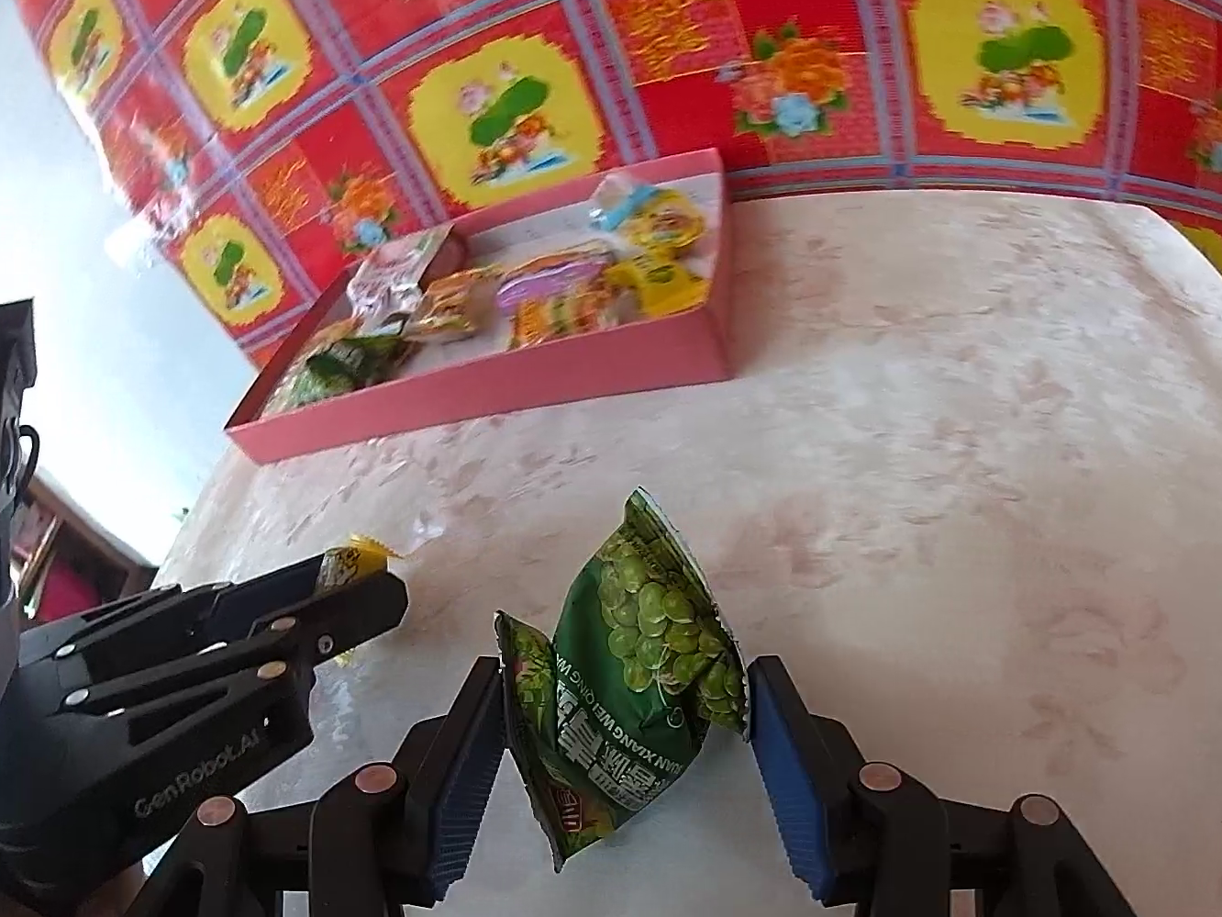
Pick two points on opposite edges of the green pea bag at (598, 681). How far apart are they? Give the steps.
Physical span ≈ 5.0 cm
Endpoints: (510, 750), (710, 595)
Span in the image = √((710 - 510)² + (750 - 595)²) = 253 px
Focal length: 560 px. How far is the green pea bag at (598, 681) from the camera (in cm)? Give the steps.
Depth = focal length × physical span / span in the image = 560 × 5.0 / 253 = 11.1 cm
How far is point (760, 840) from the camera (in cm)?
10.8
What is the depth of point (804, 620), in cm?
13.6
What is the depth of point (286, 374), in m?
0.294
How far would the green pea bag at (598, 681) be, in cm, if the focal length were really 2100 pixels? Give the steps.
Depth = focal length × physical span / span in the image = 2100 × 5.0 / 253 = 41.5 cm
